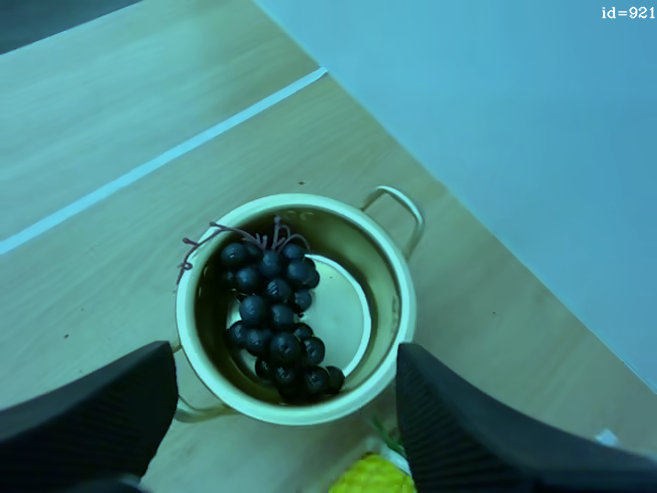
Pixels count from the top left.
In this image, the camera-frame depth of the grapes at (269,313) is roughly 0.285 metres.
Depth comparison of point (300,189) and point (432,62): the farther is point (300,189).
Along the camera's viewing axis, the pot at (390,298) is 0.307 metres out.
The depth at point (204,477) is 0.289 metres.
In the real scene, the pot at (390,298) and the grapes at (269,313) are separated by 0.093 metres, point to point.
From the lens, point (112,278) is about 0.343 metres away.
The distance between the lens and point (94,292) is 0.337 metres.
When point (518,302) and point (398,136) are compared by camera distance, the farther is point (398,136).
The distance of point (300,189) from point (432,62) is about 0.164 metres.
